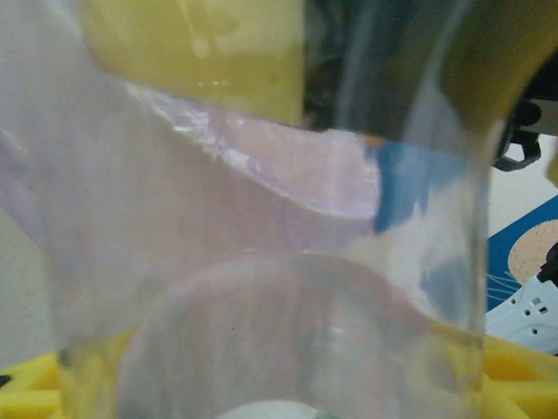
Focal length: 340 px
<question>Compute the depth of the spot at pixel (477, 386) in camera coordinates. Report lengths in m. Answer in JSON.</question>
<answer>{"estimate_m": 0.058}</answer>
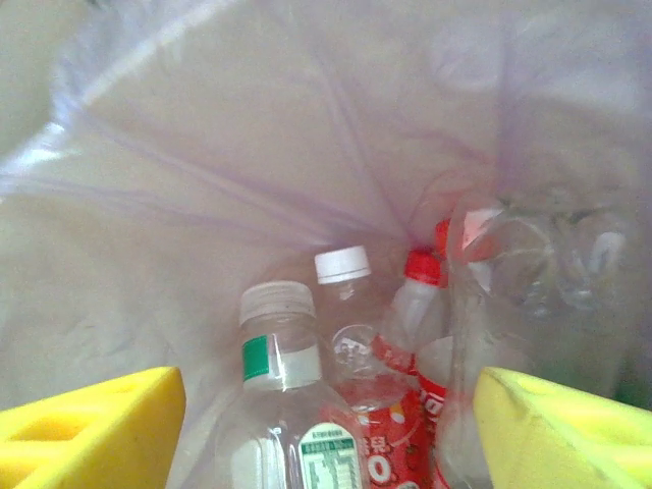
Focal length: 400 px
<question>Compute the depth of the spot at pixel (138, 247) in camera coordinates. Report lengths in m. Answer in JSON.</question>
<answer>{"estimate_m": 0.164}</answer>
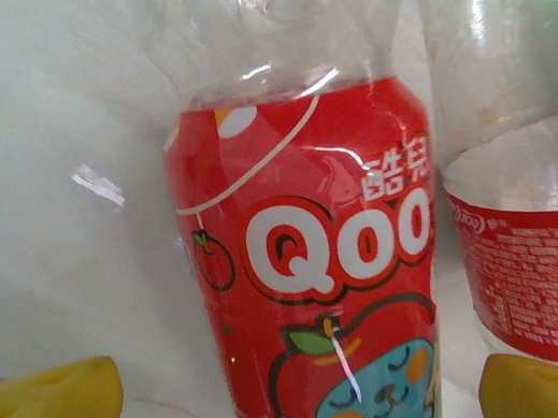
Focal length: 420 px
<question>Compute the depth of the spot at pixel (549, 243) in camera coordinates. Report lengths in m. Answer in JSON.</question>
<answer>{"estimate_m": 0.090}</answer>
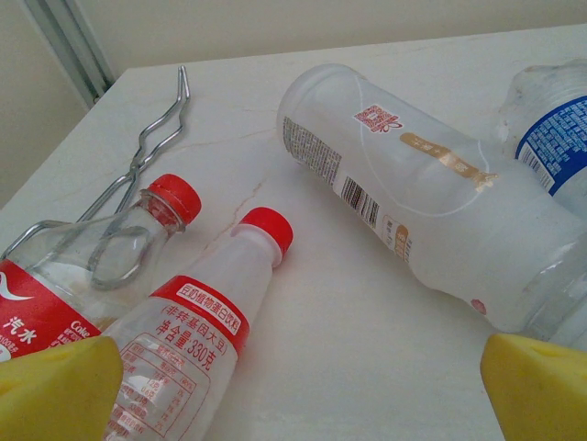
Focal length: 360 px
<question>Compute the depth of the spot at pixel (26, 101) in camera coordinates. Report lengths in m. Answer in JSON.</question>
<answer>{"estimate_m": 0.368}</answer>
